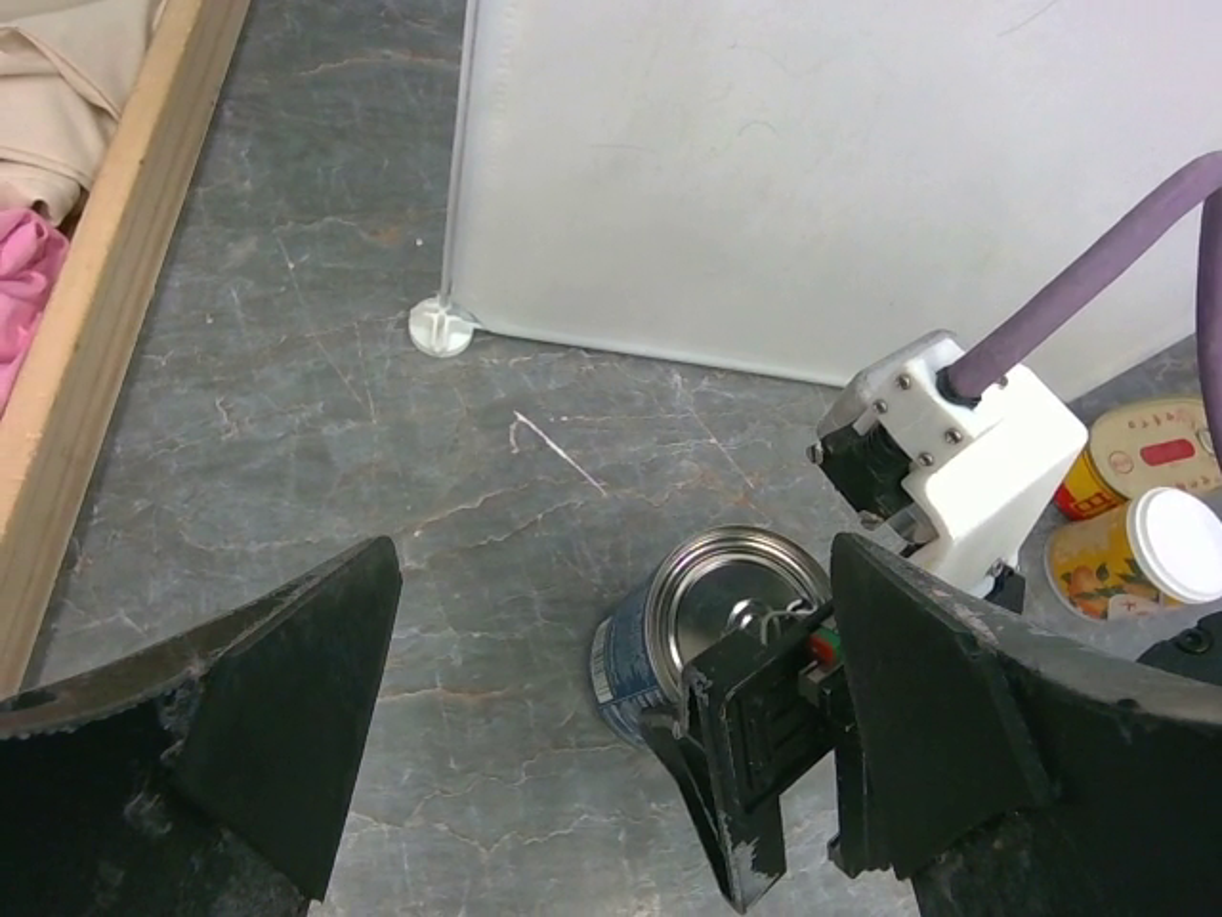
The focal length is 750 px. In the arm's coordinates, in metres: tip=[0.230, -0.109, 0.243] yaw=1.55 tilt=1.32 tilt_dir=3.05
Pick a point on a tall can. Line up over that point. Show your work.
Tall can: pixel (732, 572)
Where the gripper would land: (481, 696)
Error right in the image ≈ 0.083 m
Error up in the image ≈ 0.037 m
Image right, in the arm's axes = (cos(yaw), sin(yaw)) = (cos(1.55), sin(1.55)) = (0.021, 1.000)
Image up, in the arm's axes = (-sin(yaw), cos(yaw)) = (-1.000, 0.021)
Move = error right × image right + error up × image up = 0.083 × (0.021, 1.000) + 0.037 × (-1.000, 0.021) = (-0.035, 0.084) m
New position = tip + move = (0.230, -0.109) + (-0.035, 0.084) = (0.195, -0.025) m
Length of the move = √((-0.035)² + 0.084²) = 0.091 m
Already lined up (within 0.02 m)? 0.091 ≥ 0.02, so no
